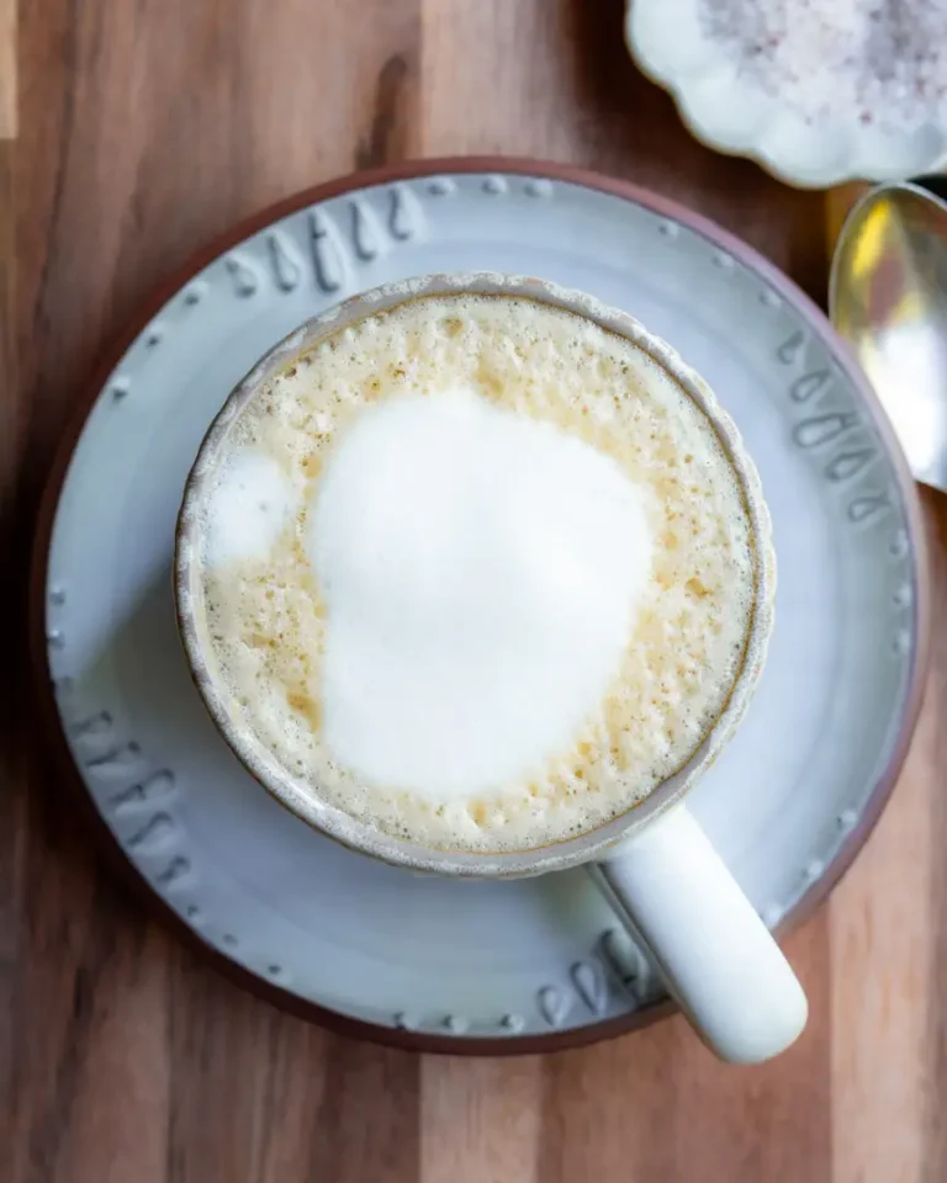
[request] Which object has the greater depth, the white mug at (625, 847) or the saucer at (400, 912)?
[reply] the saucer
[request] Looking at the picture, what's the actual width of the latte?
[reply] 8.8 centimeters
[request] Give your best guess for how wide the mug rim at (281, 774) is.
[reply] 9.2 centimeters
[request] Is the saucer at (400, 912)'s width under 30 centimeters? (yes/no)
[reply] yes
